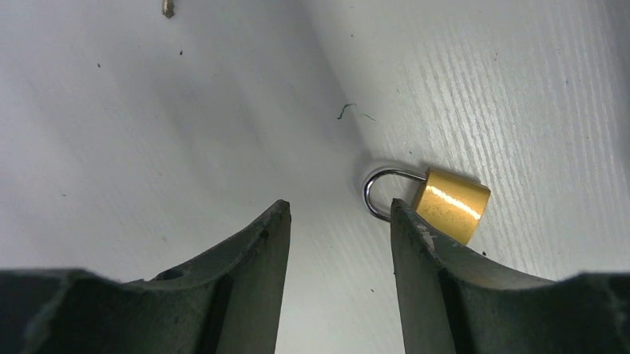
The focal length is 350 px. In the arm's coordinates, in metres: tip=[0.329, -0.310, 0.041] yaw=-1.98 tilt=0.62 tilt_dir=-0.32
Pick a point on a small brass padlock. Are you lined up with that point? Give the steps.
Small brass padlock: at (449, 198)
Where the gripper would land if lowered vertically: (343, 185)
Error right in the image ≈ 0.051 m
Error up in the image ≈ -0.002 m
Image right, in the arm's axes = (cos(yaw), sin(yaw)) = (cos(-1.98), sin(-1.98)) = (-0.398, -0.917)
Image up, in the arm's axes = (-sin(yaw), cos(yaw)) = (0.917, -0.398)
Move = error right × image right + error up × image up = 0.051 × (-0.398, -0.917) + (-0.002) × (0.917, -0.398) = (-0.022, -0.046) m
Target = tip + move = (0.329, -0.310) + (-0.022, -0.046) = (0.307, -0.356) m
Length of the move = √((-0.022)² + (-0.046)²) = 0.051 m
Lined up (within 0.02 m)? 0.051 ≥ 0.02, so no
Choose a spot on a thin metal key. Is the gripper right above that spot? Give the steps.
Thin metal key: at (168, 7)
Where the gripper would land if lowered vertically: (343, 185)
Error right in the image ≈ -0.079 m
Error up in the image ≈ 0.087 m
Image right, in the arm's axes = (cos(yaw), sin(yaw)) = (cos(-1.98), sin(-1.98)) = (-0.398, -0.917)
Image up, in the arm's axes = (-sin(yaw), cos(yaw)) = (0.917, -0.398)
Move = error right × image right + error up × image up = -0.079 × (-0.398, -0.917) + 0.087 × (0.917, -0.398) = (0.111, 0.038) m
Target = tip + move = (0.329, -0.310) + (0.111, 0.038) = (0.440, -0.272) m
Length of the move = √(0.111² + 0.038²) = 0.117 m
Lined up (within 0.02 m)? 0.117 ≥ 0.02, so no
